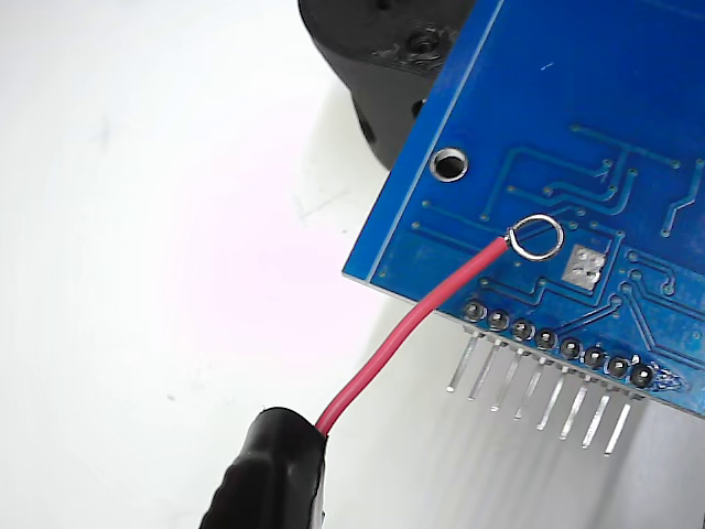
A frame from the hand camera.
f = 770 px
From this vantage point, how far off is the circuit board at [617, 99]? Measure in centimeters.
15.7 centimeters

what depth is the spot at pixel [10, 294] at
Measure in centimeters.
27.6 centimeters

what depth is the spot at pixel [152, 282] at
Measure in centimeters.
26.0 centimeters

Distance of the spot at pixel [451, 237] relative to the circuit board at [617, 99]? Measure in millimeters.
49 millimeters

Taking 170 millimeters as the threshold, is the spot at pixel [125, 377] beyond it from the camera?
Yep

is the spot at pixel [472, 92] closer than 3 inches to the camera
Nope

